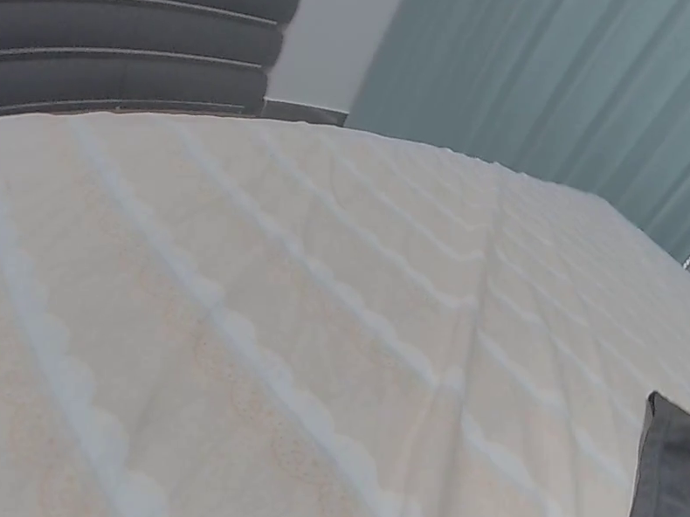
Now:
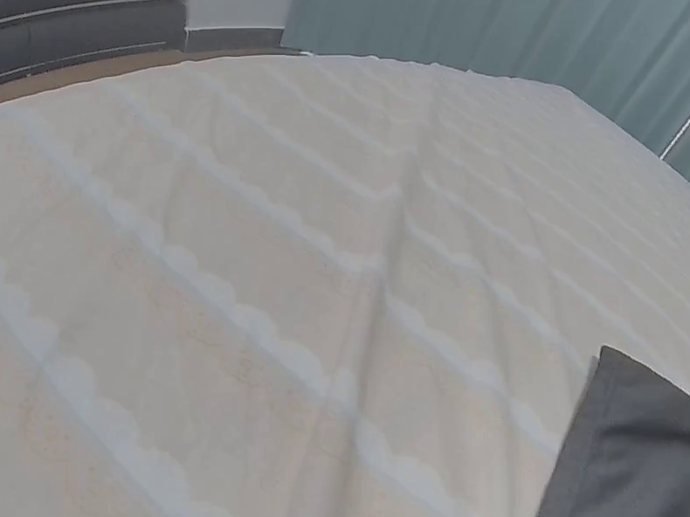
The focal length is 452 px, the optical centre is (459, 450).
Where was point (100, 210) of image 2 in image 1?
[251, 216]
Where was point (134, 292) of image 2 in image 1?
[286, 281]
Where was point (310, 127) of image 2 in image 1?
[408, 196]
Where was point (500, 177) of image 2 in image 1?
[555, 262]
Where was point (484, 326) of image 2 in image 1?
[550, 366]
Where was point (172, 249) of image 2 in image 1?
[313, 259]
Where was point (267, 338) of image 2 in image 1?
[391, 338]
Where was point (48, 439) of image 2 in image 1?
[214, 363]
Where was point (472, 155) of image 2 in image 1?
[532, 241]
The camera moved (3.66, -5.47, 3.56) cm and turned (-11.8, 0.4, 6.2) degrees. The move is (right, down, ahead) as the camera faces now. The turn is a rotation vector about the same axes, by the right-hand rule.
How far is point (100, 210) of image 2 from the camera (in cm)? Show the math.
Same point in image 1: (251, 216)
Lens distortion: too large to triangulate
Depth ≈ 17.9 cm
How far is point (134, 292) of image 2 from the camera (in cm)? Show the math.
Same point in image 1: (286, 281)
Lens distortion: too large to triangulate
Depth ≈ 16.7 cm
